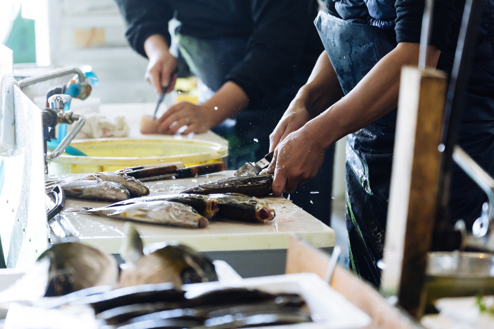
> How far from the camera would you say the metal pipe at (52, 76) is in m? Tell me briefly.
1.7 m.
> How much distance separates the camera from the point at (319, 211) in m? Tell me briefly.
2.5 m or so.
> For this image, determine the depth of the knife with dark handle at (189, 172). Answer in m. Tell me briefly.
The knife with dark handle at (189, 172) sits about 1.6 m away.
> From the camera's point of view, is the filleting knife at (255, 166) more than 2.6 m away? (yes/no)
No
